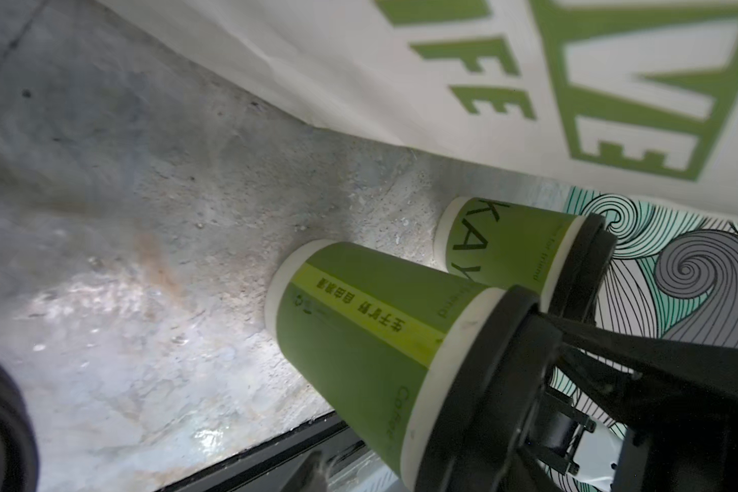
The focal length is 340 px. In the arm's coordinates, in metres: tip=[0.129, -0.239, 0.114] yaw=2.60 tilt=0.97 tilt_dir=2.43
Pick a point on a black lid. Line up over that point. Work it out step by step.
Black lid: pixel (472, 396)
Going straight down, the gripper lands at: (215, 310)
Offset right in the picture: about 0.022 m
Offset up in the picture: about 0.005 m (measured in the arm's xy plane; from this camera angle, the point appears below the landing spot)
Picture right, in the arm's axes = (cos(yaw), sin(yaw)) = (cos(2.60), sin(2.60)) = (-0.857, 0.516)
Picture up, in the arm's axes = (-sin(yaw), cos(yaw)) = (-0.516, -0.857)
Move = offset right * picture right + offset up * picture up = 0.022 * (-0.857, 0.516) + 0.005 * (-0.516, -0.857) = (-0.021, 0.007) m
Target = tip + move = (0.129, -0.239) + (-0.021, 0.007) = (0.108, -0.232) m
Length of the move = sqrt((-0.021)^2 + 0.007^2) = 0.022 m
Lined up already (within 0.02 m)? 0.022 >= 0.02, so no
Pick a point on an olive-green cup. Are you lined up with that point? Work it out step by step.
Olive-green cup: pixel (361, 339)
Going straight down, the gripper lands at: (215, 310)
Offset right in the picture: about 0.021 m
Offset up in the picture: about 0.003 m
Picture right, in the arm's axes = (cos(yaw), sin(yaw)) = (cos(2.60), sin(2.60)) = (-0.857, 0.516)
Picture up, in the arm's axes = (-sin(yaw), cos(yaw)) = (-0.516, -0.857)
Move = offset right * picture right + offset up * picture up = 0.021 * (-0.857, 0.516) + 0.003 * (-0.516, -0.857) = (-0.020, 0.008) m
Target = tip + move = (0.129, -0.239) + (-0.020, 0.008) = (0.109, -0.231) m
Length of the move = sqrt((-0.020)^2 + 0.008^2) = 0.022 m
Lined up (within 0.02 m)? 0.022 >= 0.02, so no
